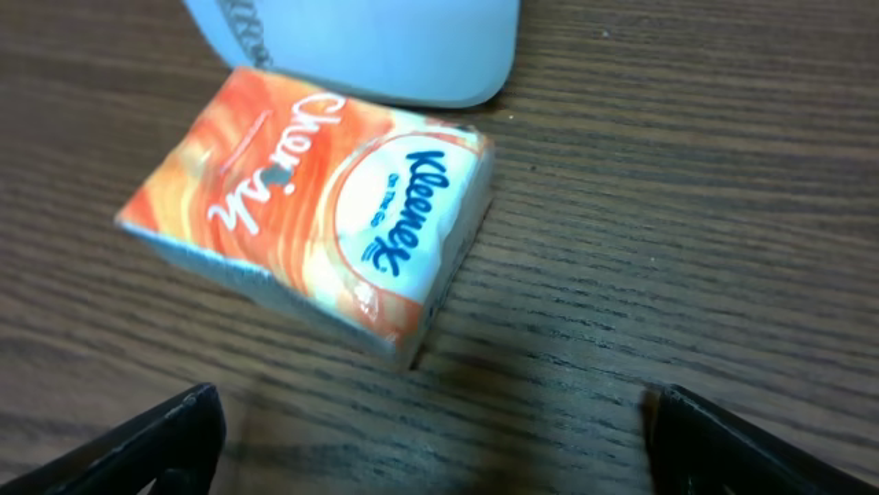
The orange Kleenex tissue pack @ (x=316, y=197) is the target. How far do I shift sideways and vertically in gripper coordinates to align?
left: 2.5 centimeters and up: 4.1 centimeters
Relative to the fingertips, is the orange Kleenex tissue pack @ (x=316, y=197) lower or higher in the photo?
higher
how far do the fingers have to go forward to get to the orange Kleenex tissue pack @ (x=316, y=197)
1.8 centimeters
